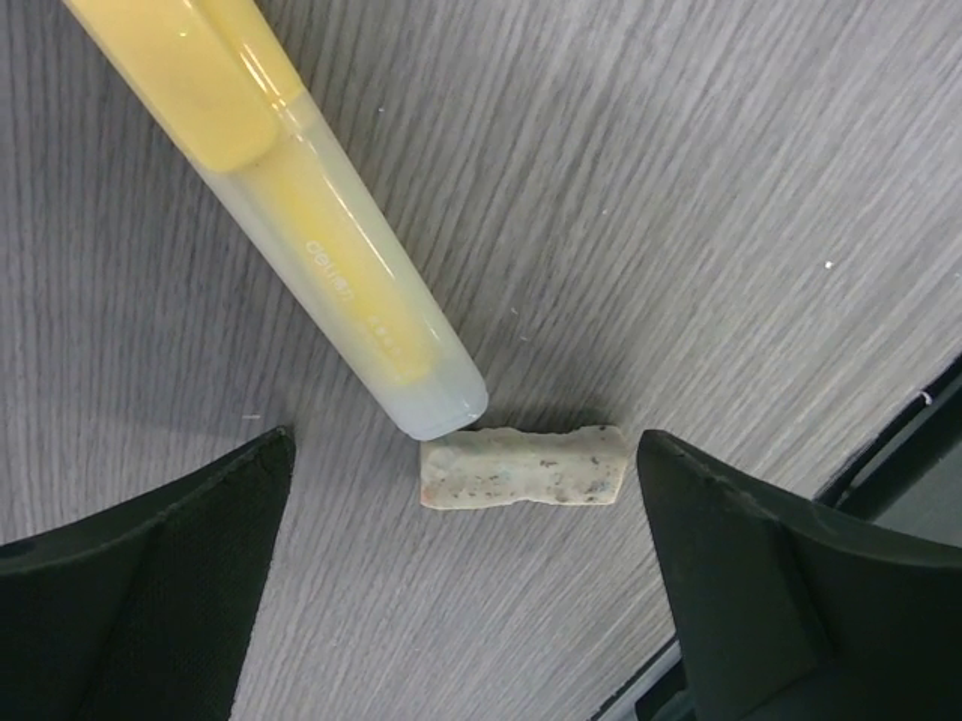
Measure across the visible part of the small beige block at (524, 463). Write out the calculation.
Actual span ≈ 1.9 cm
Edge pixels: (523, 431), (526, 500)
Apparent span = √((526 − 523)² + (500 − 431)²) = 69 px
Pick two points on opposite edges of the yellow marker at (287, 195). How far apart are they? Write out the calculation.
Actual span ≈ 2.3 cm
Edge pixels: (244, 230), (345, 151)
Apparent span = √((345 − 244)² + (230 − 151)²) = 128 px
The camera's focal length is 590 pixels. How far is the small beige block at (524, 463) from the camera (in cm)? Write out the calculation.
Depth = focal length × actual span / apparent span = 590 × 1.9 / 69 = 16.2 cm
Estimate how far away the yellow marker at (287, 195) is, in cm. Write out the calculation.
Depth = focal length × actual span / apparent span = 590 × 2.3 / 128 = 10.6 cm
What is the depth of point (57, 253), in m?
0.12
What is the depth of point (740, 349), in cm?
15.1
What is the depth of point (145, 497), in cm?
9.6
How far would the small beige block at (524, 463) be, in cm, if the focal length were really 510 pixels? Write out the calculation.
Depth = focal length × actual span / apparent span = 510 × 1.9 / 69 = 14.0 cm
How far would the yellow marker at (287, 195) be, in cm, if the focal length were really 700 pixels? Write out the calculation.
Depth = focal length × actual span / apparent span = 700 × 2.3 / 128 = 12.6 cm
